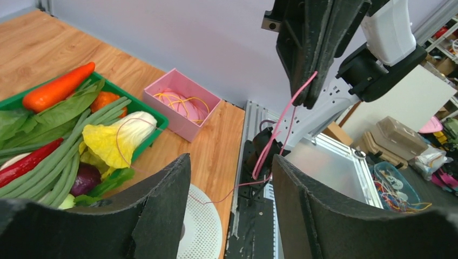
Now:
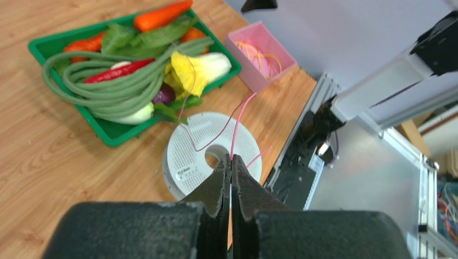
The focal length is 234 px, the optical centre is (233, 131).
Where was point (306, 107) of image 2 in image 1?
[243, 138]
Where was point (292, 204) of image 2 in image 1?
[262, 244]
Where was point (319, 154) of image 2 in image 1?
[269, 181]
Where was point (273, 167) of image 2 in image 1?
[231, 212]
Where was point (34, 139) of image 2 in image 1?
out of view
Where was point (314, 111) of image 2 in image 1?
[251, 139]
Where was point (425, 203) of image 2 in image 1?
[367, 190]
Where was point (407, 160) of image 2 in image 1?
[341, 156]
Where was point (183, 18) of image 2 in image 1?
[88, 83]
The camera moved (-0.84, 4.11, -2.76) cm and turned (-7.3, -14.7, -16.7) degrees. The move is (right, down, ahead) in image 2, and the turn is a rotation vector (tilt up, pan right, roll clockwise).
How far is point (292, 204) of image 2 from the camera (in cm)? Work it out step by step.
Same point in image 1: (262, 244)
Lens distortion: small
With the camera's turn undone = (262, 244) rotated by (7.3, 14.7, 16.7) degrees = (292, 226)
Disparity in y = 226 - 204 = 22 px
Pixels from centre = 226 - 131 = 95 px
Depth = (focal length * move down - pixels from centre * move ahead) / disparity = (234 * 4.11 - 95 * (-2.76)) / 22 = (961.74 - (-262.2)) / 22 = 1223.94 / 22 = 55.6 cm
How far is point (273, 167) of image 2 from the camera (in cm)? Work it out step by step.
Same point in image 1: (231, 212)
Lens distortion: small
With the camera's turn undone = (231, 212) rotated by (7.3, 14.7, 16.7) degrees = (271, 186)
Disparity in y = 186 - 167 = 19 px
Pixels from centre = 186 - 131 = 55 px
Depth = (focal length * move down - pixels from centre * move ahead) / disparity = (234 * 4.11 - 55 * (-2.76)) / 19 = (961.74 - (-151.8)) / 19 = 1113.54 / 19 = 58.6 cm
